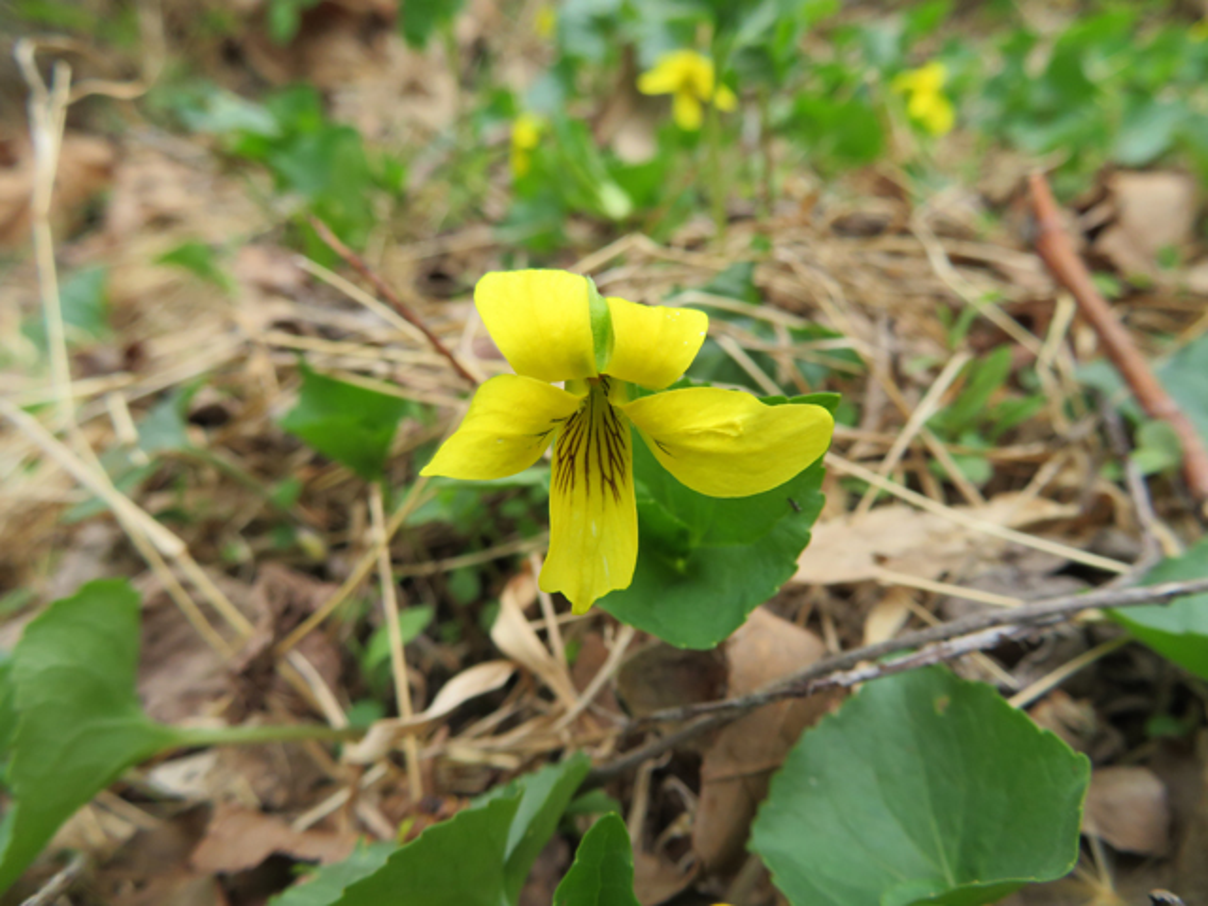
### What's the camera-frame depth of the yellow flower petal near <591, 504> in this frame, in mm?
About 43 mm from the camera.

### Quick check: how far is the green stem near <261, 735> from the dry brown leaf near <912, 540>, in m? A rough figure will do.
0.05 m

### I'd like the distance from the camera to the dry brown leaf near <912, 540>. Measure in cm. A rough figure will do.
About 6 cm.

